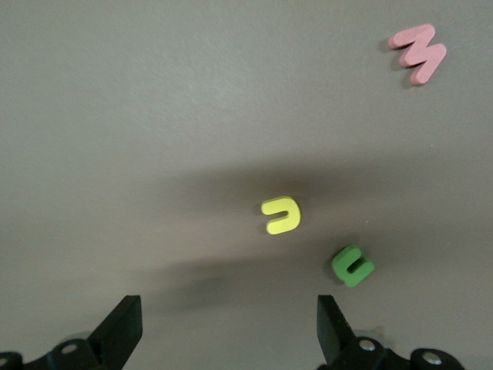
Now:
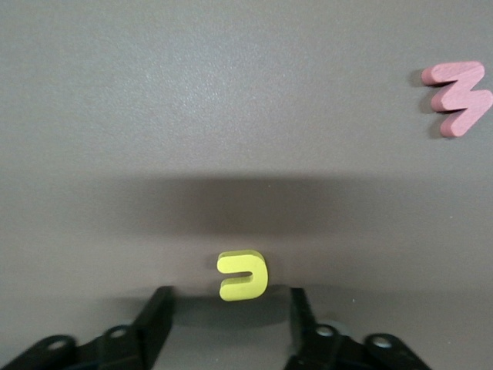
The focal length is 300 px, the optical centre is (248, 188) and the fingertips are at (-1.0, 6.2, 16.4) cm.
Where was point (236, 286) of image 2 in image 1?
[277, 223]
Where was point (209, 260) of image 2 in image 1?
[255, 208]
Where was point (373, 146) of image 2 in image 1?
[360, 103]
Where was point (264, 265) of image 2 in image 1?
[296, 204]
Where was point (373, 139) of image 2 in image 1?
[360, 98]
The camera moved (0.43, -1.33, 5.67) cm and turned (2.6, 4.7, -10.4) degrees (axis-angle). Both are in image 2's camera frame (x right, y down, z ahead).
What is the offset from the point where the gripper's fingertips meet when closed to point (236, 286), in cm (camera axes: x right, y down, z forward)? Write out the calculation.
Same point in image 1: (277, 223)
Lens distortion: small
With the camera's turn undone = (277, 223) rotated by (-2.6, -4.7, 10.4) degrees = (245, 239)
Disparity in y = 239 - 286 = -47 px
Pixels from centre = 239 - 188 = 51 px
Depth = (focal length · move down - pixels from centre · move ahead) / disparity = (300 · (-1.33) - 51 · 5.67) / (-47) = (-399 - 289.17) / (-47) = -688.17 / (-47) = 14.6 cm
Right of the camera = (x - centre x) · depth / focal length = (236 - 248) · 14.6 / 300 = -0.6 cm
Down from the camera = (y - centre y) · depth / focal length = (286 - 188) · 14.6 / 300 = 4.8 cm
From the fingertips = (right, down, depth) - fingertips = (-0.6, 4.8, 14.6) - (-1.0, 6.2, 16.4) = (0.4, -1.4, -1.8) cm
Would the fingertips close on that exact spot? maybe
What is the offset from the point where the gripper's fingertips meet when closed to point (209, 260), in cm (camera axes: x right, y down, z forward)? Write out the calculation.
Same point in image 1: (255, 208)
Lens distortion: small
With the camera's turn undone = (255, 208) rotated by (-2.6, -4.7, 10.4) degrees = (225, 220)
Disparity in y = 220 - 260 = -40 px
Pixels from centre = 220 - 188 = 32 px
Depth = (focal length · move down - pixels from centre · move ahead) / disparity = (300 · (-1.33) - 32 · 5.67) / (-40) = (-399 - 181.44) / (-40) = -580.44 / (-40) = 14.5 cm
Right of the camera = (x - centre x) · depth / focal length = (209 - 248) · 14.5 / 300 = -1.9 cm
Down from the camera = (y - centre y) · depth / focal length = (260 - 188) · 14.5 / 300 = 3.5 cm
From the fingertips = (right, down, depth) - fingertips = (-1.9, 3.5, 14.5) - (-1.0, 6.2, 16.4) = (-0.9, -2.7, -1.9) cm
Would the fingertips close on that exact spot? no
